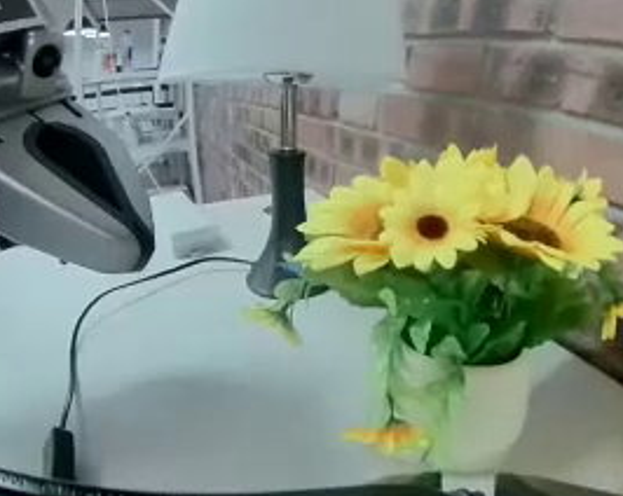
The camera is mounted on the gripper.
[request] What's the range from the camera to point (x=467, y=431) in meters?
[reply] 0.15 m
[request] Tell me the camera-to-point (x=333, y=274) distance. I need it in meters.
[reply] 0.15 m
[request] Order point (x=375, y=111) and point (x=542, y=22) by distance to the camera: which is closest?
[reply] point (x=542, y=22)
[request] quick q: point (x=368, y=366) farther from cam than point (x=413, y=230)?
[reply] yep
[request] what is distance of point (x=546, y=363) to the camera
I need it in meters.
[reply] 0.23 m
